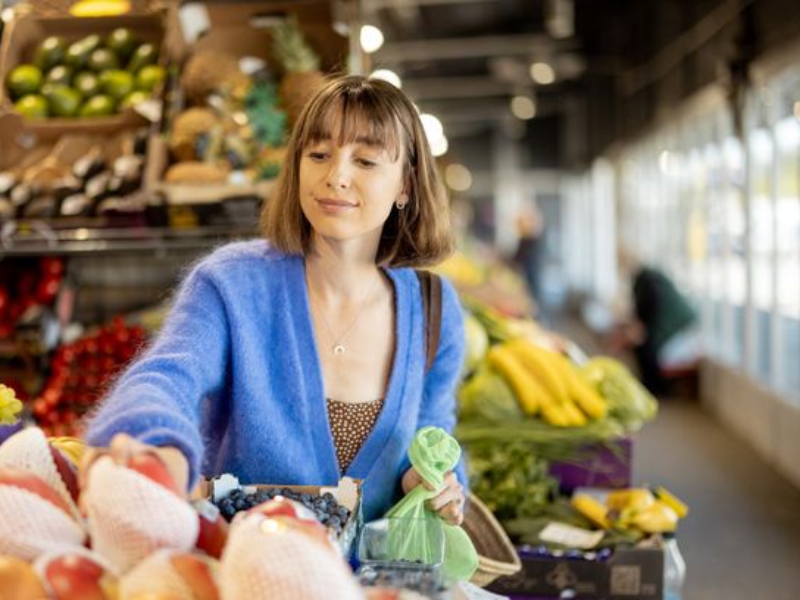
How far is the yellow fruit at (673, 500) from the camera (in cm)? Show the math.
Endpoints: (655, 488), (687, 515)
Physical size: about 13.8 cm
Size in pixels = sqrt((687 - 655)^2 + (515 - 488)^2) = 42 px
Focal length: about 1160 px
Distance from the camera = focal length * physical size / size in pixels = 1160 * 13.8 / 42 = 381.1 cm
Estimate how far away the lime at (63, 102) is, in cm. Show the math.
Endpoints: (45, 97), (81, 97)
Physical size: about 13.8 cm
Size in pixels = 81 - 45 = 36 px
Distance from the camera = focal length * physical size / size in pixels = 1160 * 13.8 / 36 = 444.7 cm
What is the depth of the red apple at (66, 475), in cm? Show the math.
Endpoints: (50, 441), (77, 500)
Physical size: about 9.2 cm
Size in pixels = sqrt((77 - 50)^2 + (500 - 441)^2) = 65 px
Distance from the camera = focal length * physical size / size in pixels = 1160 * 9.2 / 65 = 164.2 cm
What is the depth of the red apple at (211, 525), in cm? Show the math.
Endpoints: (210, 502), (212, 557)
Physical size: about 7.3 cm
Size in pixels = sqrt((212 - 210)^2 + (557 - 502)^2) = 55 px
Distance from the camera = focal length * physical size / size in pixels = 1160 * 7.3 / 55 = 154.0 cm
